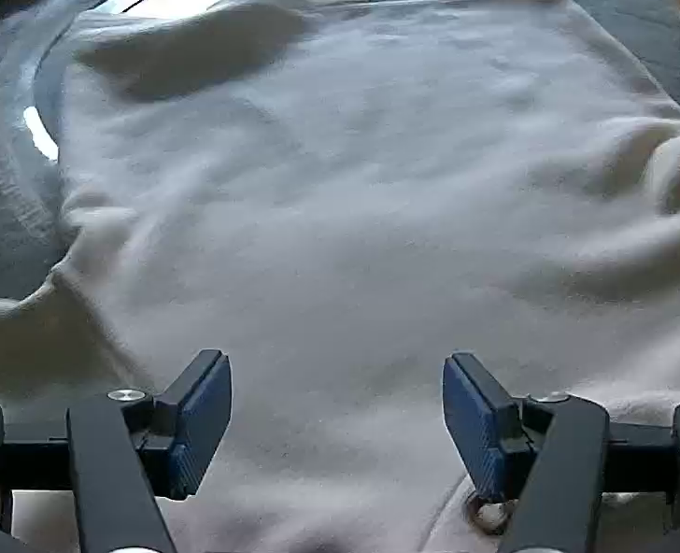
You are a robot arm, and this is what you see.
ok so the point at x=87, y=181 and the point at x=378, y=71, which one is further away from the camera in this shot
The point at x=378, y=71
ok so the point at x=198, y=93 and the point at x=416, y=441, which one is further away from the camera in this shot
The point at x=198, y=93
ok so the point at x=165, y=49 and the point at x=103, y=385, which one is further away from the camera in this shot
The point at x=165, y=49
